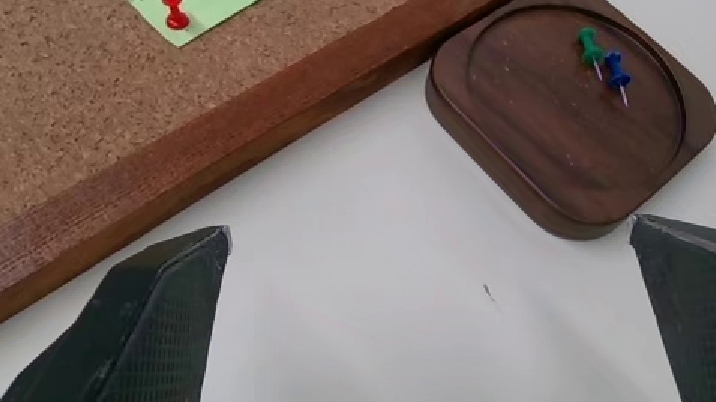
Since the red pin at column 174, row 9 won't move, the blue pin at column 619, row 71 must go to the left in the image to meet it.
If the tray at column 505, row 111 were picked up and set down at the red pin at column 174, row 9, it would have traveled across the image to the left.
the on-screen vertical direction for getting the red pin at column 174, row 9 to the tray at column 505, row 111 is down
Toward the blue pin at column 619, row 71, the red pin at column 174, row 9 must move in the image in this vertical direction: down.
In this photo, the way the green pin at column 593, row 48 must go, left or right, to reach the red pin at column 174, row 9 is left.
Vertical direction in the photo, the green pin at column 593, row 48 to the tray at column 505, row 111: down.
